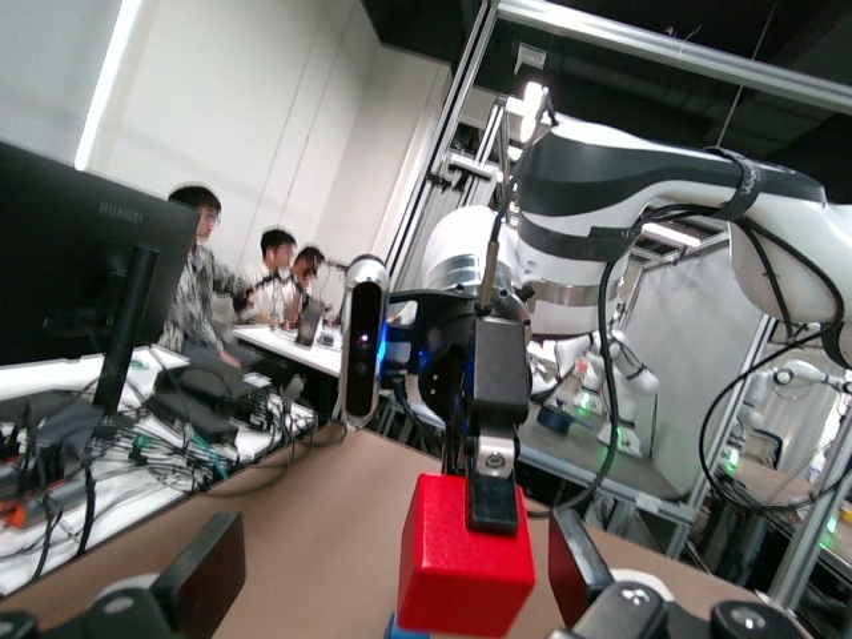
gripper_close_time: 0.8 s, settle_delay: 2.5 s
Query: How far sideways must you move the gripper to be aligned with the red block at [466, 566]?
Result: right: 1.1 inches
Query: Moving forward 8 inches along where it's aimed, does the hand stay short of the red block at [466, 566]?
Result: no
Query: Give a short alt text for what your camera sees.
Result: A robot arm's gripper holds a bright object over a brown tabletop in a busy robotics lab.
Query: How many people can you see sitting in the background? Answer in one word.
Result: Three
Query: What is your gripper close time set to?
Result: My gripper close time is set to 0.8 s.
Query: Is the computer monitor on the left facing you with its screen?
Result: No, its back is showing.
